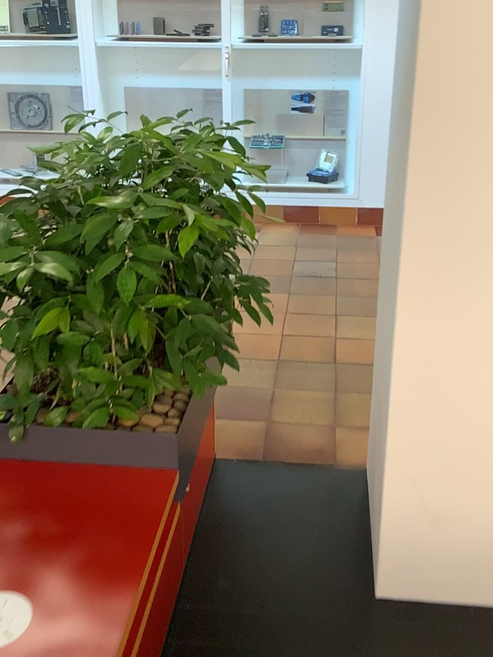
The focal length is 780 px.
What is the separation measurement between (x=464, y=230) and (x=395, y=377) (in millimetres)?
380

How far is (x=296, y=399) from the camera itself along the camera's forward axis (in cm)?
305

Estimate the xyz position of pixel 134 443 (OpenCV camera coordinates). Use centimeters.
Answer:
(-27, 28, 191)

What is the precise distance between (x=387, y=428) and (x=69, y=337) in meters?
0.78

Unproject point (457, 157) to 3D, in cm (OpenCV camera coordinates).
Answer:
(44, -36, 160)

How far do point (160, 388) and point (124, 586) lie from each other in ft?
1.82

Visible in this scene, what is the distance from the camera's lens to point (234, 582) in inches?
86.2

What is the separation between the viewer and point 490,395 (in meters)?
1.83

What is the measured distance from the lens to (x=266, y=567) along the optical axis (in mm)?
2244

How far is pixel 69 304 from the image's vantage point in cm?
183

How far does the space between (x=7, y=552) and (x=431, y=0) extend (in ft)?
4.60

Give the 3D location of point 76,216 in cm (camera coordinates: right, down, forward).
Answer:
(-41, -27, 185)

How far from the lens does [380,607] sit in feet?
6.90

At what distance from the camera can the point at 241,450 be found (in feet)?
9.06

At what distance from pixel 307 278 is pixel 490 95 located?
2.68m

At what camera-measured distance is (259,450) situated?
277 cm

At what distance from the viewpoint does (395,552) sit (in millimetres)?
2055

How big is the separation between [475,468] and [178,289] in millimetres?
919
